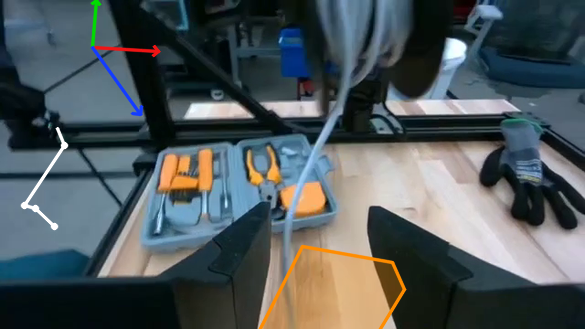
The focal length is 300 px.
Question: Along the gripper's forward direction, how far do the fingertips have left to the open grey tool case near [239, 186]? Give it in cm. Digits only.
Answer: 29

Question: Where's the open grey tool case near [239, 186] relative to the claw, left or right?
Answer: left

